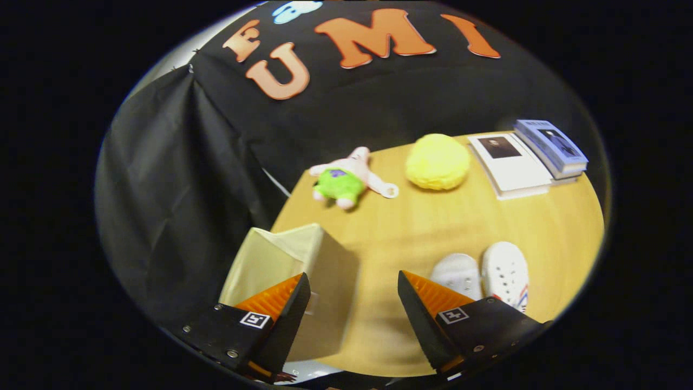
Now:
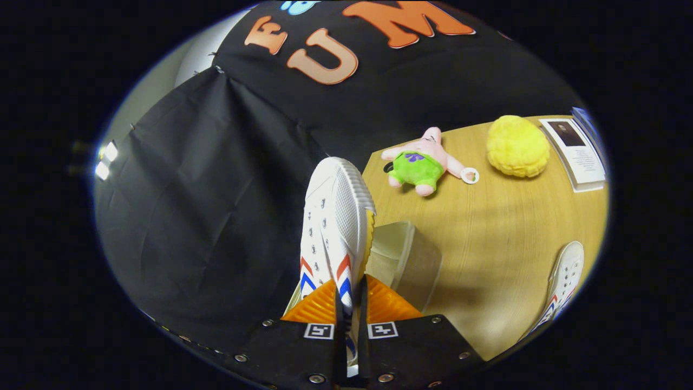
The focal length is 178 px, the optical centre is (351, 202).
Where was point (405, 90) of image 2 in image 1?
[344, 111]
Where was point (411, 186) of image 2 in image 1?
[334, 200]
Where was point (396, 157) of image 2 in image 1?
[322, 173]
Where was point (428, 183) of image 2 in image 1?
[348, 197]
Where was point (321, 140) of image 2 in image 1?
[260, 154]
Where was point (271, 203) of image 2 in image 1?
[205, 213]
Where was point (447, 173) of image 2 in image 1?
[368, 188]
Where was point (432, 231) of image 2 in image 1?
[350, 242]
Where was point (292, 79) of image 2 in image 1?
[245, 91]
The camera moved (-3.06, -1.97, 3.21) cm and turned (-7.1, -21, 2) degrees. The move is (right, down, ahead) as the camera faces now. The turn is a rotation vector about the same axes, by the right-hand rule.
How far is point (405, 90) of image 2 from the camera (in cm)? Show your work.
Match in image 1: (344, 111)
Lens distortion: too large to triangulate
Estimated depth ≈ 54.4 cm
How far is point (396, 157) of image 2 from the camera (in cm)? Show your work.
Match in image 1: (322, 173)
Lens distortion: too large to triangulate
Estimated depth ≈ 46.1 cm
